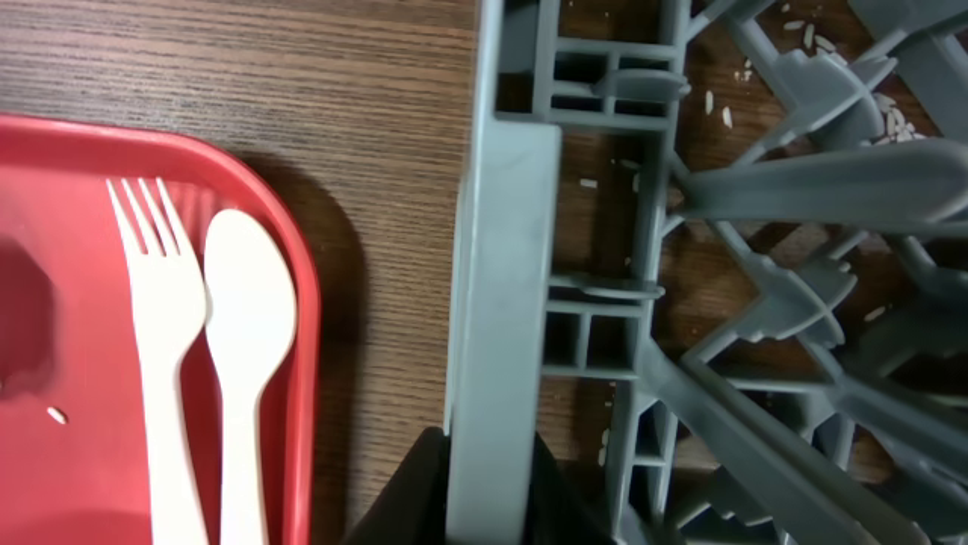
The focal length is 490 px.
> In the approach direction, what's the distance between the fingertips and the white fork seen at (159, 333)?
Roughly 2.2 in
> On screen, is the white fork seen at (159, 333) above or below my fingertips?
Above
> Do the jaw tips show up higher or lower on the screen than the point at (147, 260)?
Lower
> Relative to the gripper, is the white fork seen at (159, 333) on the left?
Yes
